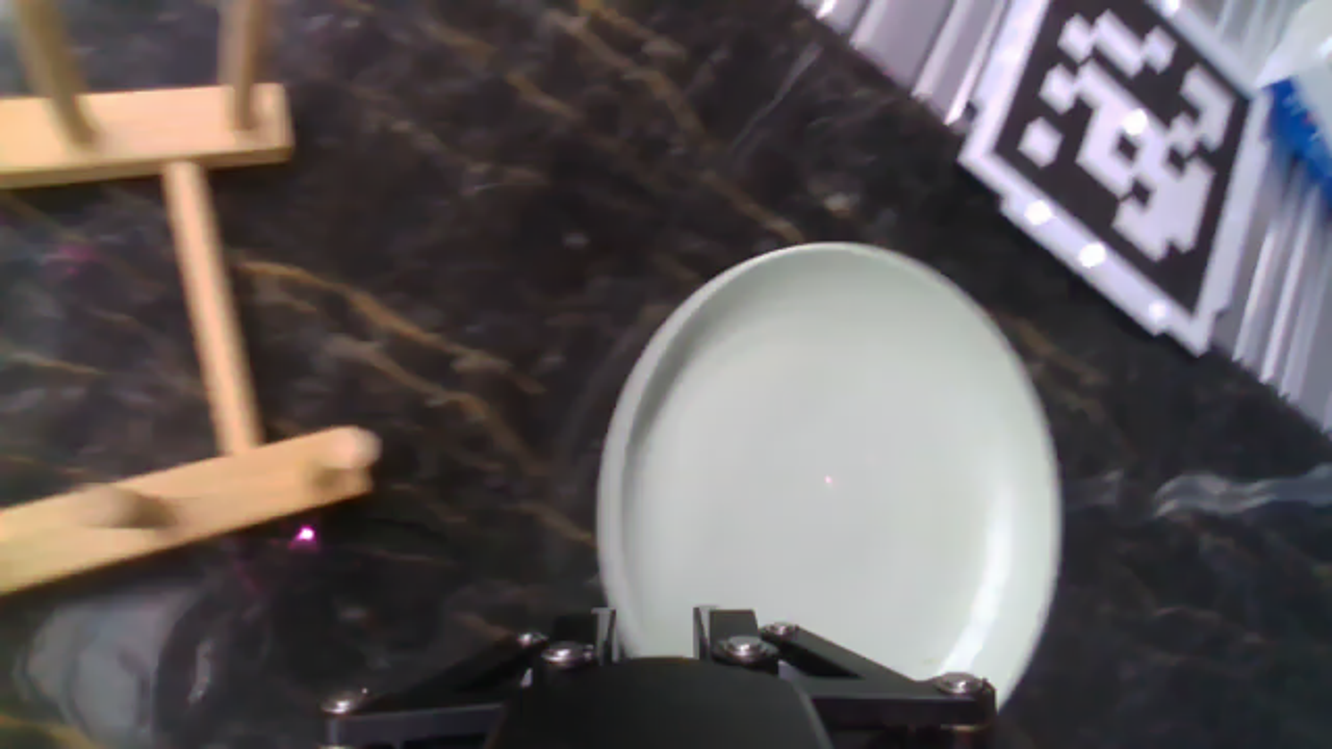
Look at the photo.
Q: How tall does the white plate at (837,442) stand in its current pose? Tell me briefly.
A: The white plate at (837,442) stands 34 mm high.
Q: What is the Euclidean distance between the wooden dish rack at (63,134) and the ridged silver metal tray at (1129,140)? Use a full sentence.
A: The wooden dish rack at (63,134) and the ridged silver metal tray at (1129,140) sit about 456 mm from each other.
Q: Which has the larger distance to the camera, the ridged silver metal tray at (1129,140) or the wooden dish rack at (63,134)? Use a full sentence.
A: Measured from the camera, the farther of the ridged silver metal tray at (1129,140) and the wooden dish rack at (63,134) is the ridged silver metal tray.
